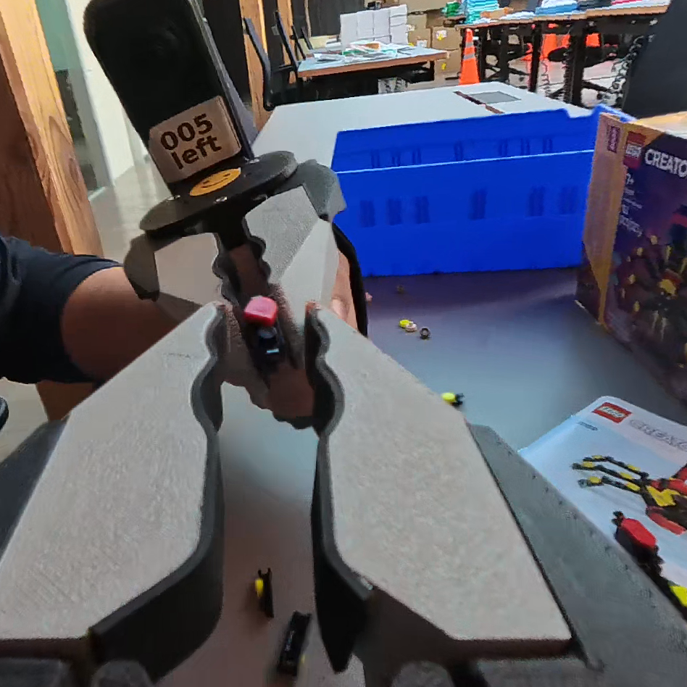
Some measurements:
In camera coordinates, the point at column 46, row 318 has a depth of 16.1 inches.
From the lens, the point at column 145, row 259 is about 8.8 inches away.
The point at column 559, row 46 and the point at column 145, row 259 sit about 236.9 inches from each other.
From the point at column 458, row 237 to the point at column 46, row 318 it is 13.8 inches.
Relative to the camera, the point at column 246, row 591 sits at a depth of 10.0 inches.
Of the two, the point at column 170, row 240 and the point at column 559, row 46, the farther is the point at column 559, row 46.
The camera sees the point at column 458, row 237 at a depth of 21.1 inches.
